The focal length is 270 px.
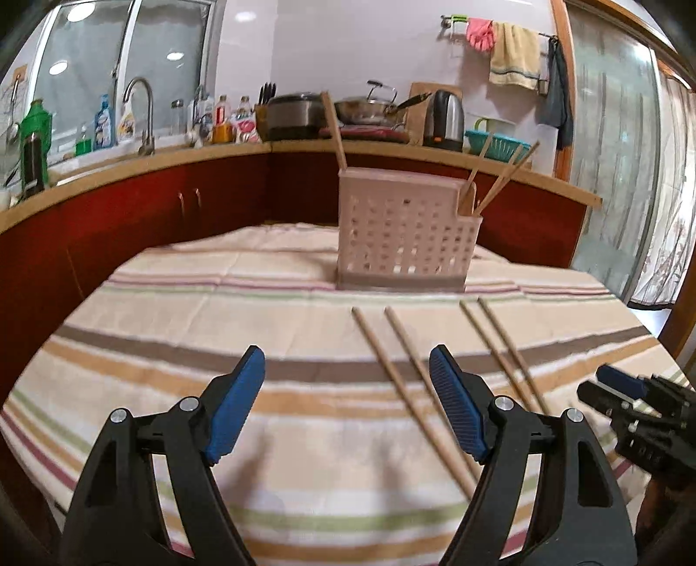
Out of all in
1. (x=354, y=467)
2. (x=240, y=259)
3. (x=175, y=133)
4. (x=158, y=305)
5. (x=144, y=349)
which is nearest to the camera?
(x=354, y=467)

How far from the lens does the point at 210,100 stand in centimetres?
98.0

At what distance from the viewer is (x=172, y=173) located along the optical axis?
59.0 centimetres

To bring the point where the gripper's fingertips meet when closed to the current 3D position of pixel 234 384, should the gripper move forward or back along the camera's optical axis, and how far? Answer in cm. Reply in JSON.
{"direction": "back", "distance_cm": 4.6}

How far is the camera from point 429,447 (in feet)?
0.521

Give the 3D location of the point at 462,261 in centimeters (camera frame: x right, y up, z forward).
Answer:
(15.2, 2.6, 33.2)

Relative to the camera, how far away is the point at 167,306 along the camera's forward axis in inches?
11.12

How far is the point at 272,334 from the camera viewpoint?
0.260m

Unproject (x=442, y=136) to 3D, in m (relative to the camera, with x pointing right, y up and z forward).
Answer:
(0.312, 0.477, 0.754)

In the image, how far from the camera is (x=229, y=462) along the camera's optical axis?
0.454 ft

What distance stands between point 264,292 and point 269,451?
8.21 inches

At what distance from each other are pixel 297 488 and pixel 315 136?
1168 millimetres

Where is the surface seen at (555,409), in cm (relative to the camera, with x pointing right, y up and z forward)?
(19.2, -11.9, 17.1)

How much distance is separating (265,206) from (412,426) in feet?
3.190

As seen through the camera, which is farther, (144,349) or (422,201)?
(422,201)

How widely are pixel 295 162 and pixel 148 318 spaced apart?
79.4 cm

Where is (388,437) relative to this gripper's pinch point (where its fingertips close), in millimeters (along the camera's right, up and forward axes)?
(29, -78, 37)

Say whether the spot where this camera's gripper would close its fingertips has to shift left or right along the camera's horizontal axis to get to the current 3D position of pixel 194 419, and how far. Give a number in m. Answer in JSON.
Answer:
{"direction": "left", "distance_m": 0.046}

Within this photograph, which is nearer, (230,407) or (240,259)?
(230,407)

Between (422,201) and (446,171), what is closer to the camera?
(422,201)

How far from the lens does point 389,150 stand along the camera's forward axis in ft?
2.349

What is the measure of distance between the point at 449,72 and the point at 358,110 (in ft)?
1.840

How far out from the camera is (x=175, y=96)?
3.203ft

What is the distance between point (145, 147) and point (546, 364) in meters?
1.337

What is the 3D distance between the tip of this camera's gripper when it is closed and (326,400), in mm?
89

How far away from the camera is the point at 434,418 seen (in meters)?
0.182

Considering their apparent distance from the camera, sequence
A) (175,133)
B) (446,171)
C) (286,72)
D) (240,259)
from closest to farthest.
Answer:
(240,259) → (446,171) → (175,133) → (286,72)
